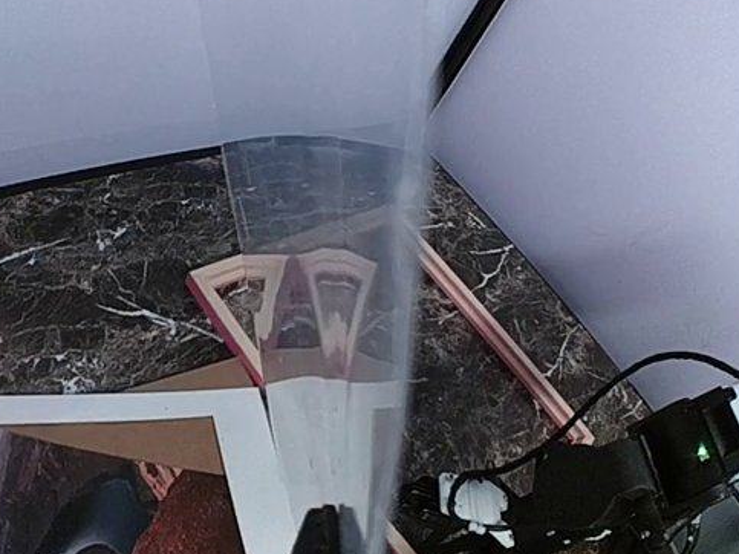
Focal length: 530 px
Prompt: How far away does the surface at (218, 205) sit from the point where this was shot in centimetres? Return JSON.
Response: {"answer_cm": 61.3}

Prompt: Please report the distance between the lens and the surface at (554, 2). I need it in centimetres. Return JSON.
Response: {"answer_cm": 76.1}

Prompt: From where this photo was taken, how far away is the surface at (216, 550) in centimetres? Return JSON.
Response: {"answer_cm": 37.2}

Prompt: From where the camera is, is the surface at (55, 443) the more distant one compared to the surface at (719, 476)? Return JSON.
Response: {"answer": true}

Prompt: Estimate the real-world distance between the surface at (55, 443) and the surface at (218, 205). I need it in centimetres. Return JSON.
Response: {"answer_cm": 34.5}

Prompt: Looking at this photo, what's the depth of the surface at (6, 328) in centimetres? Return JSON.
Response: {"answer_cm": 39.3}

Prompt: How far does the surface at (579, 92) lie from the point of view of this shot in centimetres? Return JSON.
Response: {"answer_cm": 78.8}

